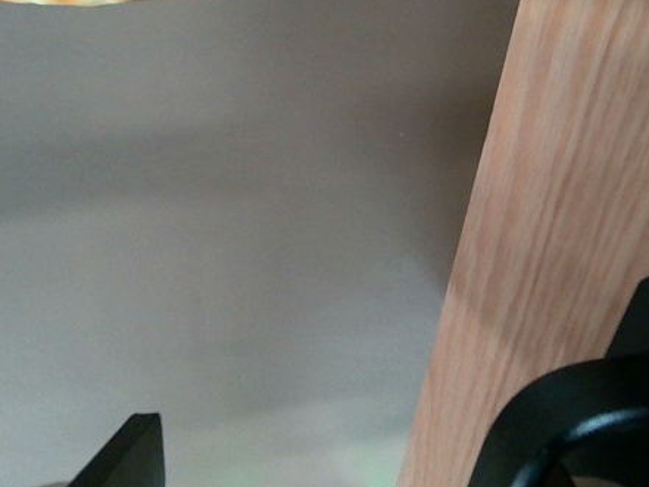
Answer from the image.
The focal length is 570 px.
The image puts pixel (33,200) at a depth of 0.346 metres.
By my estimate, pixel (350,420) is 0.519 metres from the camera.
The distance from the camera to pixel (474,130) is 0.372 metres.
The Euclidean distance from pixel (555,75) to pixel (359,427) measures 0.423 metres.
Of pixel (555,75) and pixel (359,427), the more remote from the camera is pixel (359,427).
